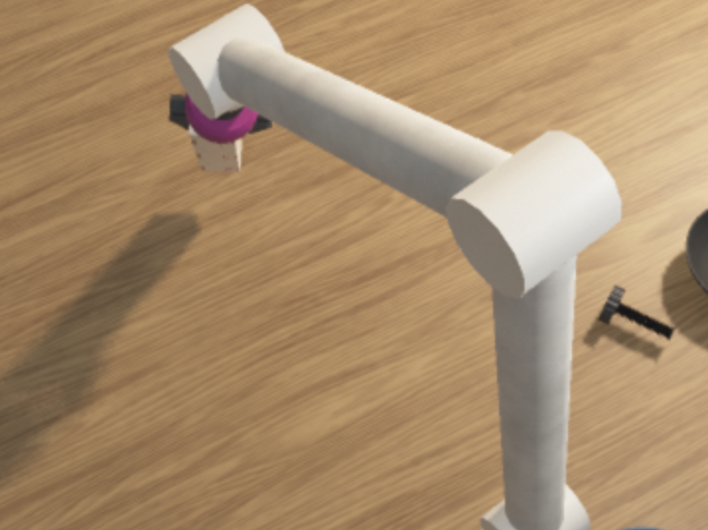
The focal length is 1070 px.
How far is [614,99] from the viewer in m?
1.447

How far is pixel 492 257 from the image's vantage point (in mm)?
624

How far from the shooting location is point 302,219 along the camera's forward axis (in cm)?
137.3

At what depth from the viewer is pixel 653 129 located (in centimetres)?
142.3

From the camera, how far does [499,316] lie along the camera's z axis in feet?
2.304

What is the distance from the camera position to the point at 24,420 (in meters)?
1.259

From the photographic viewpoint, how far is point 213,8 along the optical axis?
1.537 meters
